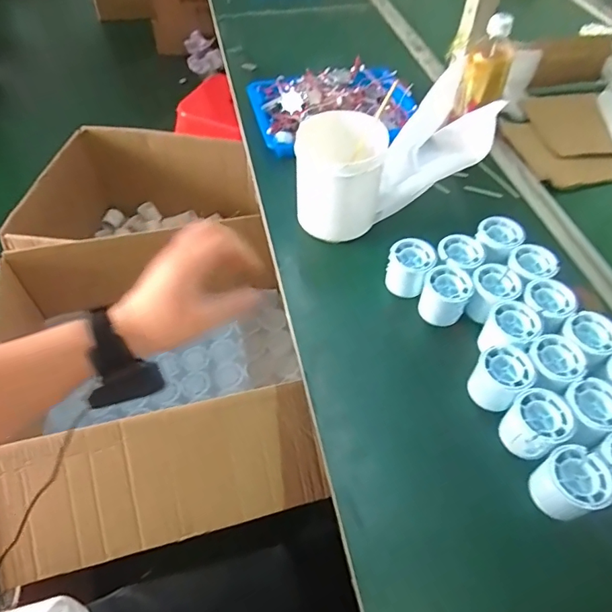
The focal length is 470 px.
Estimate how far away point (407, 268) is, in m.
0.57
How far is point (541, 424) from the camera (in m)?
0.44
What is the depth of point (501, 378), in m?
0.47
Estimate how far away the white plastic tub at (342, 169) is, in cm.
62.3
